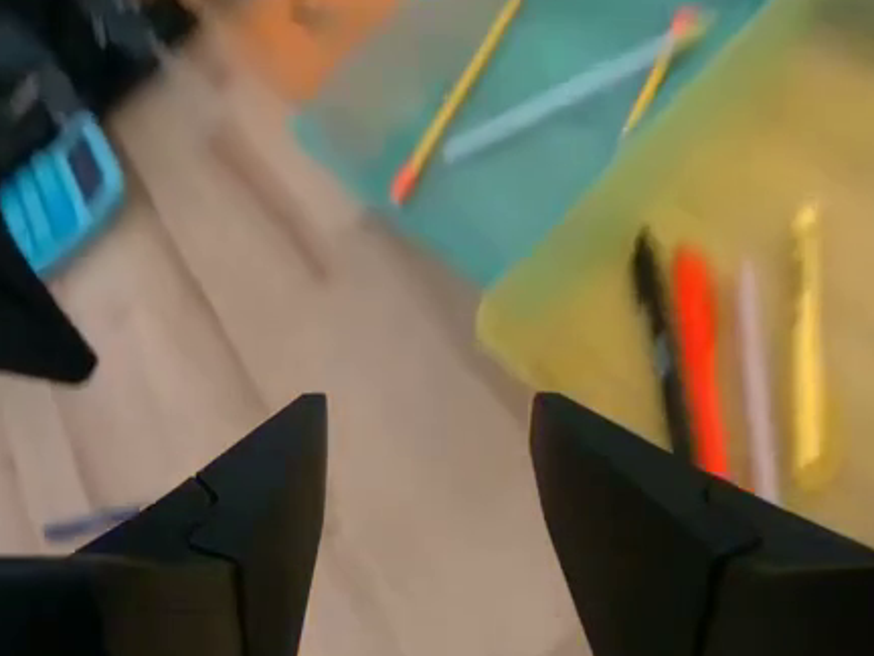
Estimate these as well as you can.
> Would a gripper entering from the left border of the photo reach the black pen located at (650, 288) sooner than one entering from the right border?
No.
> To slide the black pen located at (650, 288) away from the centre of the photo, which side of it should you push on, right or left?
Left.
> If the left and right halves of the photo were swapped, would the part of the yellow bin located at (856, 108) end up in the right half?
No.
